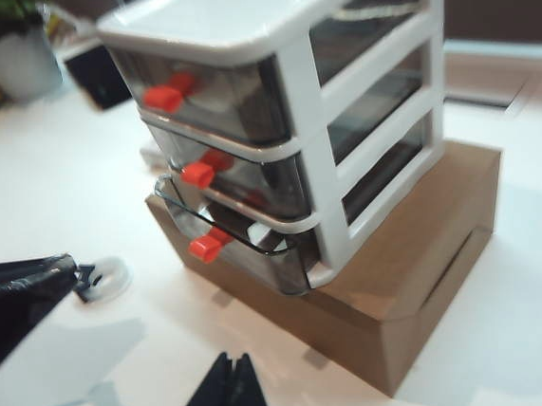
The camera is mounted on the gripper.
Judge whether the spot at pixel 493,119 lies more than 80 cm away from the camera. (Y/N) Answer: N
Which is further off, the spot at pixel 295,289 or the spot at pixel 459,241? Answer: It's the spot at pixel 459,241.
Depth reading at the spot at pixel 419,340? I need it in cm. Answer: About 30 cm.
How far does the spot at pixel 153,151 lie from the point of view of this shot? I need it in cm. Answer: About 58 cm.
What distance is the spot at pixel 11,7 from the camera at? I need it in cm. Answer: Close to 79 cm.
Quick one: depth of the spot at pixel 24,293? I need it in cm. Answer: Estimated at 22 cm.
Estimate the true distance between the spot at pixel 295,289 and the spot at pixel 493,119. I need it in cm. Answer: I'd say 36 cm.
